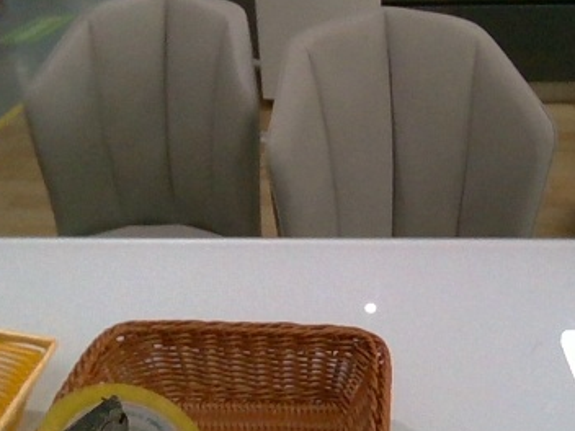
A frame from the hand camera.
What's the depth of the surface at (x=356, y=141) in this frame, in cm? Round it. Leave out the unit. 104
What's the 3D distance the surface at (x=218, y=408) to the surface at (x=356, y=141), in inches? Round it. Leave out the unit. 24
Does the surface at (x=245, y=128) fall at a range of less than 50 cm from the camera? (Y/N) N
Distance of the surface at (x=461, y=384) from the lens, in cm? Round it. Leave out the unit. 57
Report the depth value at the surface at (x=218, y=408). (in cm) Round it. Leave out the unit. 54
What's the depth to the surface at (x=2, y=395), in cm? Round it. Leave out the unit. 57
